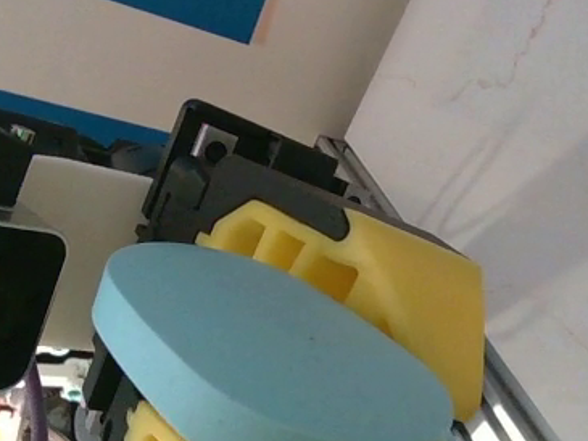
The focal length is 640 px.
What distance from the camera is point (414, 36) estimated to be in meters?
0.643

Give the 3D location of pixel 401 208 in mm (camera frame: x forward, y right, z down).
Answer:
(606, 102, -11)

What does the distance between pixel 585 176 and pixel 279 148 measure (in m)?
0.319

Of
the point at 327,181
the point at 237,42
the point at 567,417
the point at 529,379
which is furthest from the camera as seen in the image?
the point at 237,42

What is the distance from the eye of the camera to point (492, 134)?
0.514 m

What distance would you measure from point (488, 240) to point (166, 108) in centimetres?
39.5

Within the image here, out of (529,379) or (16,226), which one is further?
(529,379)

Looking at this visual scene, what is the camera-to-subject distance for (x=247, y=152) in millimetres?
173

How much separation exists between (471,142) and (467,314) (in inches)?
17.34

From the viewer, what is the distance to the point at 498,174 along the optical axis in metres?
0.498

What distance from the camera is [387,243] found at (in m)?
0.113

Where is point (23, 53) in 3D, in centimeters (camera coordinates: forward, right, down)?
(64.3, -27.5, -16.9)

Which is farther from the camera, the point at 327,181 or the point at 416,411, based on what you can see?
the point at 327,181

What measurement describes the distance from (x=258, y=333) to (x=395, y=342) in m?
0.025

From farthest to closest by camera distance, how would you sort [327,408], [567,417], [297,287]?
[567,417], [297,287], [327,408]

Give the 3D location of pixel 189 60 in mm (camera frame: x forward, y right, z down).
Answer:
(693, -114, -173)

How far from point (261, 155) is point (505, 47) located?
409 millimetres

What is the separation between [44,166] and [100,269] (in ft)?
0.101

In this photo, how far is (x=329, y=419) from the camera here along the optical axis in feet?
0.227

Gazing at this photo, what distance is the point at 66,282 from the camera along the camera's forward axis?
0.163 m

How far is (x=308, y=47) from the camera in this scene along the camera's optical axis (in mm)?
721

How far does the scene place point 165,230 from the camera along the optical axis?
154 mm

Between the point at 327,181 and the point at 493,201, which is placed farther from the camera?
the point at 493,201
